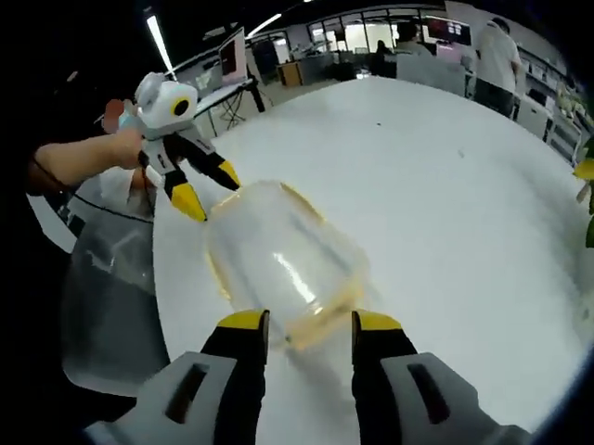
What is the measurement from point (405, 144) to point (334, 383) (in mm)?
412

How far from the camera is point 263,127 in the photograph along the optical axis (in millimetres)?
567

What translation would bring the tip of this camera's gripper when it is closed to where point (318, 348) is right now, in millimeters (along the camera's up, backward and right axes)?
(-66, -40, 4)

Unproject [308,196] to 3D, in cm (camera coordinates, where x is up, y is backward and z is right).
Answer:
(4.6, -30.5, 0.8)

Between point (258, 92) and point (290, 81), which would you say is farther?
point (290, 81)

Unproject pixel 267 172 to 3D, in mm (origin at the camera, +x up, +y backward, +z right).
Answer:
(105, -378, -71)

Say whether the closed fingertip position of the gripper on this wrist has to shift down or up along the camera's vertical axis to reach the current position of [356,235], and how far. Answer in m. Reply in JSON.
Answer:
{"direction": "up", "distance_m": 0.044}

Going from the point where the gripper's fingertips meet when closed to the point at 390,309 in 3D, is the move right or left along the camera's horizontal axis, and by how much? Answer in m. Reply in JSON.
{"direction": "right", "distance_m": 0.077}

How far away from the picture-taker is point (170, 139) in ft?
0.653

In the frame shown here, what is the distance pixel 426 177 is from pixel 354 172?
0.124 m

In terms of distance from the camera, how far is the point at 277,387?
14.7cm

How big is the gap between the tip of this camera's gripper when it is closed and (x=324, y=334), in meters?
0.071

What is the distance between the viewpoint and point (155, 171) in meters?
0.167

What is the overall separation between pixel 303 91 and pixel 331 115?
410.9 centimetres

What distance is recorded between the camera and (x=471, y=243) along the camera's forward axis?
18.2cm

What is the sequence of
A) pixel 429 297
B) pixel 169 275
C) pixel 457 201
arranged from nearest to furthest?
pixel 429 297, pixel 457 201, pixel 169 275

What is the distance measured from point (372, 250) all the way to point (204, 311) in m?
0.230

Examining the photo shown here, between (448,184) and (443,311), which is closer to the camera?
(443,311)

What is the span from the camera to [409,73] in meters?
0.841

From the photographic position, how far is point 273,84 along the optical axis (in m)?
4.407

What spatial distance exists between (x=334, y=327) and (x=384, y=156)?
29.9 cm

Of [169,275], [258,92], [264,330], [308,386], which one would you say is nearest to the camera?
[264,330]

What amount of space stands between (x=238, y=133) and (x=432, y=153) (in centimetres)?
57.8

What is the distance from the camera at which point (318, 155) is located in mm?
374

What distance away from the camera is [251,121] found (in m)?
0.657

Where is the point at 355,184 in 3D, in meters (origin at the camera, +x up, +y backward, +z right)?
(0.065, -0.297, 0.081)

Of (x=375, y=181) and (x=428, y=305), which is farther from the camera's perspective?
(x=375, y=181)
